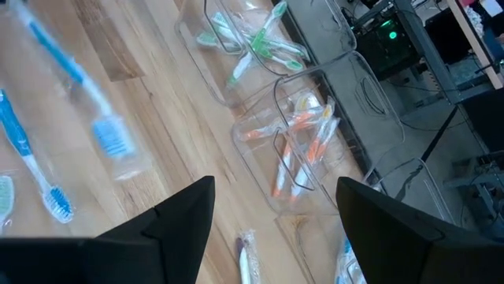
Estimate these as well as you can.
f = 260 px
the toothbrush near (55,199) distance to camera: 0.208 m.
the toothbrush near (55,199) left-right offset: 0.171 m left.
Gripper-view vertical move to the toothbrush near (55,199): Down.
